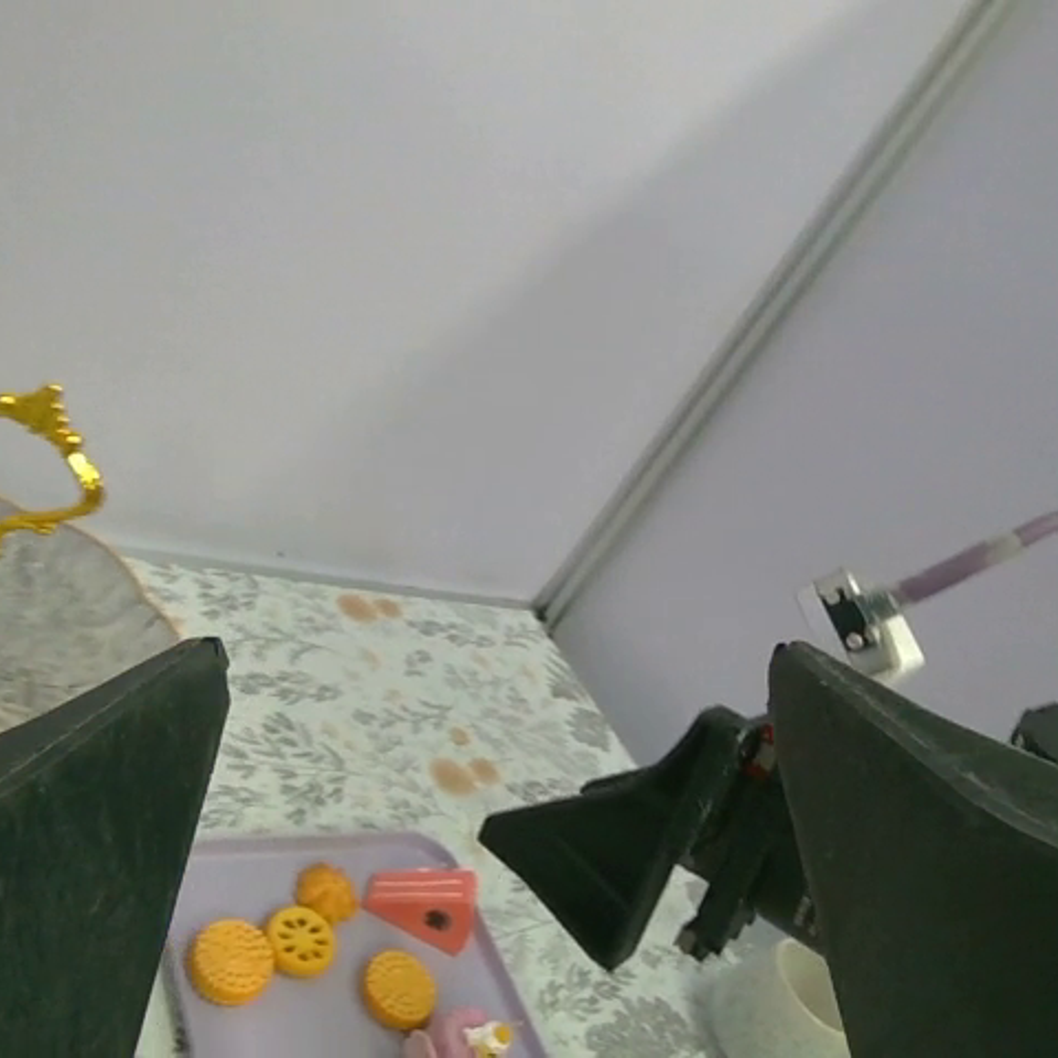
What is the distance between the lilac tray @ x=305, y=1019 and the red slice @ x=422, y=898, measured point to point? A rough figure will do.
107 millimeters

How wide is the red slice where the fingers would close on it? A rough figure will do.
44 millimeters

Next: overall length of the red slice. A rough figure will do.
69 millimeters

Which of the two, the lilac tray or the red slice, is further from the camera?
the red slice

